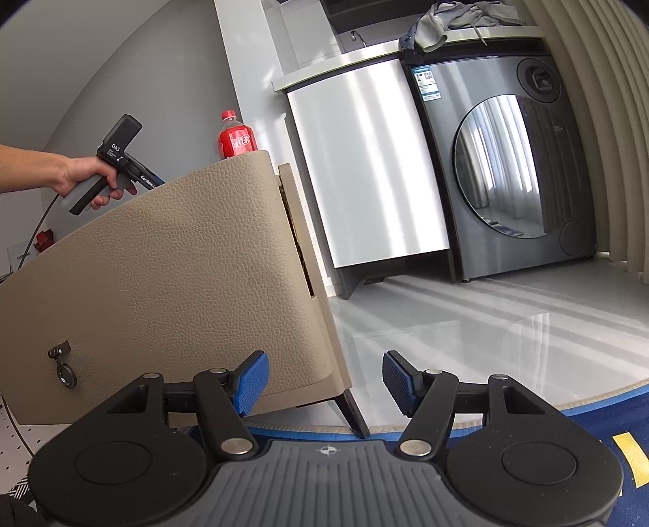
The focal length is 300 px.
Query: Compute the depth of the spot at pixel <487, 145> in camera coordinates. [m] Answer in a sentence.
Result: The distance from the camera to the spot at pixel <487, 145> is 0.84 metres.
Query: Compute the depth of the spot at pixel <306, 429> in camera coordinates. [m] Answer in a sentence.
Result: The spot at pixel <306, 429> is at a depth of 0.54 metres.
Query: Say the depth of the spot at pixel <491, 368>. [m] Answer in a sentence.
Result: Relative to the camera, the spot at pixel <491, 368> sits at a depth of 0.56 metres.
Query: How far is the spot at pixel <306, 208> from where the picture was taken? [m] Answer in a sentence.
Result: Relative to the camera, the spot at pixel <306, 208> sits at a depth of 1.28 metres.
